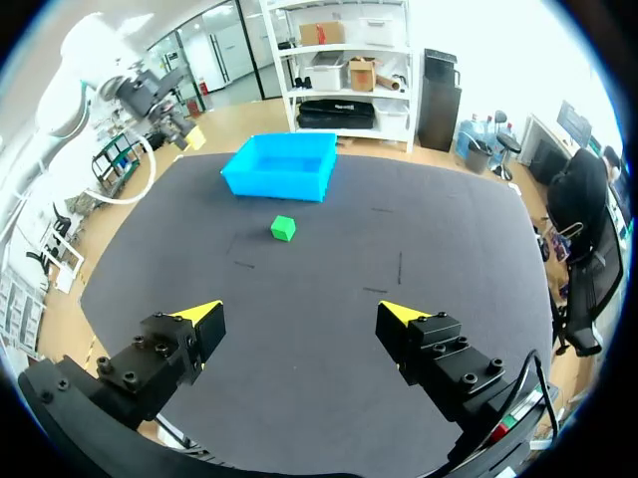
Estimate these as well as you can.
* **closer to viewer the spot at column 168, row 178 vs the spot at column 377, row 346:** The spot at column 377, row 346.
* **closer to viewer the spot at column 413, row 321 vs the spot at column 258, row 70:** The spot at column 413, row 321.
* **closer to viewer the spot at column 222, row 202 vs the spot at column 193, row 318:** The spot at column 193, row 318.
* **direct distance the spot at column 168, row 178–the spot at column 258, row 70:** 3345 mm.
* **camera-to-spot at column 459, row 101 distance:** 1162 mm.
* **line length the spot at column 377, row 346 to the spot at column 222, row 202:** 438 mm.
